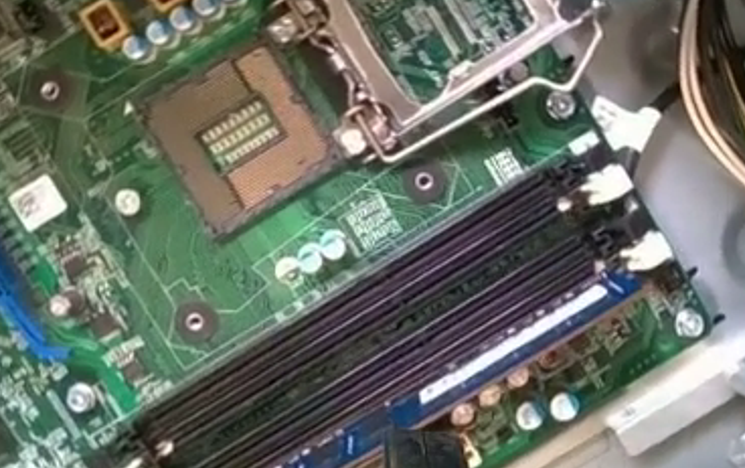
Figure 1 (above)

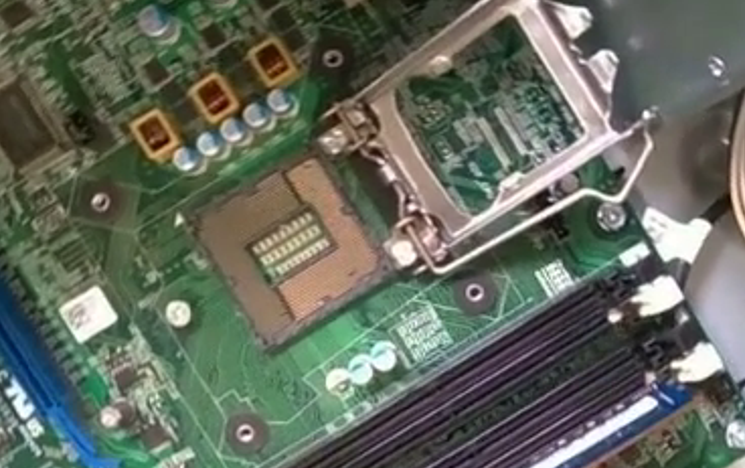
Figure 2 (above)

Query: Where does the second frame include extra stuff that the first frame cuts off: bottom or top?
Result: top
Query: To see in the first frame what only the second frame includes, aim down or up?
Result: up
